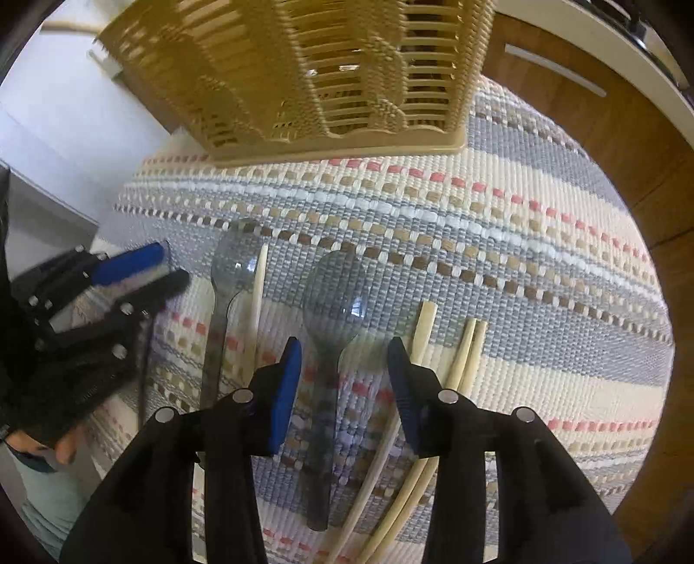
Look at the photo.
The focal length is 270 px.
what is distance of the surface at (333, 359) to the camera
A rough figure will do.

13 cm.

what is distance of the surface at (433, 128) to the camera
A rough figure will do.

12 cm.

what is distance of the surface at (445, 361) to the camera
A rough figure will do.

12 cm.

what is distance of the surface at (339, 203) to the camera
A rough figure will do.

15 cm.

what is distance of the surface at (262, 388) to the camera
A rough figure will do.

9 cm.

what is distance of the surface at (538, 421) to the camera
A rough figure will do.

6 cm.

